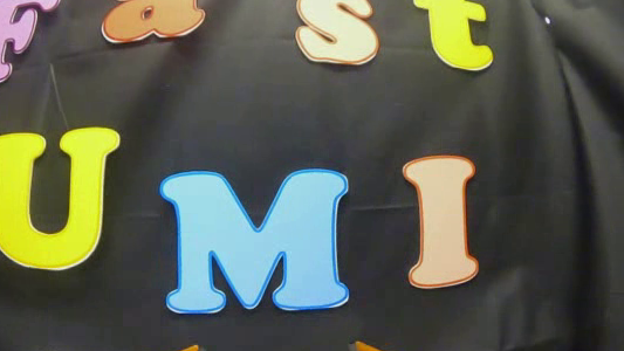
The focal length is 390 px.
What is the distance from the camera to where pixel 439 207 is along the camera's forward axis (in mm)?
653

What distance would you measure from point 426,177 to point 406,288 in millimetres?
229

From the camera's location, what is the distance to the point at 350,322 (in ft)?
1.979

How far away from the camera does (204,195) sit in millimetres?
591

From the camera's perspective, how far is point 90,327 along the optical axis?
51.3 centimetres

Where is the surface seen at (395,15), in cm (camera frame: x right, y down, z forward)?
(17.9, -37.6, 70.0)

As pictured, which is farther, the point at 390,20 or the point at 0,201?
the point at 390,20

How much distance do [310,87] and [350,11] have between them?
0.218 metres

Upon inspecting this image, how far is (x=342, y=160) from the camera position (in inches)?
25.19

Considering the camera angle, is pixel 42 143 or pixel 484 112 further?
pixel 484 112

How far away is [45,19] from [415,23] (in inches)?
30.55

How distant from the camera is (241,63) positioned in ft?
2.068

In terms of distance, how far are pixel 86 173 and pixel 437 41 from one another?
0.726 meters

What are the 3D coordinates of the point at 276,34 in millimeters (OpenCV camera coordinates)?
(-60, -300, 651)

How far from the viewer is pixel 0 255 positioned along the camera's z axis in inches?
19.18

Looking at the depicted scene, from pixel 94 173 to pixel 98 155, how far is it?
0.121 ft

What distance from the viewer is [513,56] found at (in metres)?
0.714

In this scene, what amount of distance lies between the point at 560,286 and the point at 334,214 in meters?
0.517

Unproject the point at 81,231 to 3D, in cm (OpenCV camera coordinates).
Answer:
(-38.0, 10.1, 52.7)

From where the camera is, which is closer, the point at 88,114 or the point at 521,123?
the point at 88,114

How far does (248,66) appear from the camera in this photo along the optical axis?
2.074ft
